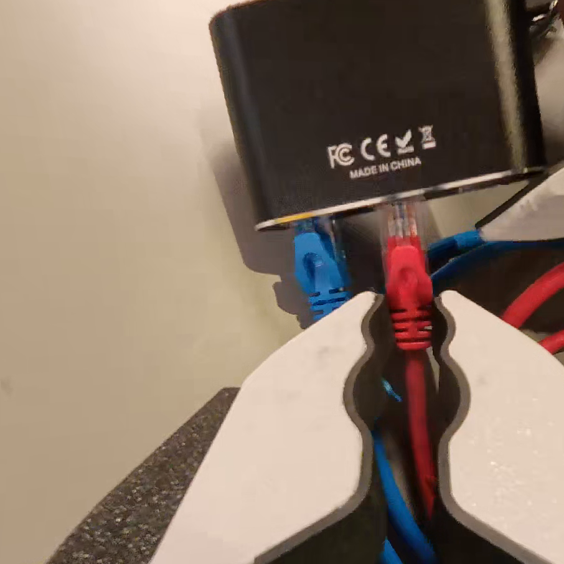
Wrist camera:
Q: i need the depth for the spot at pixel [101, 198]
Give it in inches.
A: 6.0 inches from the camera.
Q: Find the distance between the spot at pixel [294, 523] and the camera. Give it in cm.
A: Approximately 6.7 centimetres.
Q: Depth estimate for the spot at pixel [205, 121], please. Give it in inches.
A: 6.5 inches.
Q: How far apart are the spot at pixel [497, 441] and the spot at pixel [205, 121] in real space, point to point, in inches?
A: Around 5.1 inches, point to point.
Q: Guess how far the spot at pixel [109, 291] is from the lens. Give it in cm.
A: Estimated at 14.6 centimetres.
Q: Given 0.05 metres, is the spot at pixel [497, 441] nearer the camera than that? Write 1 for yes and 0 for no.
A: 0
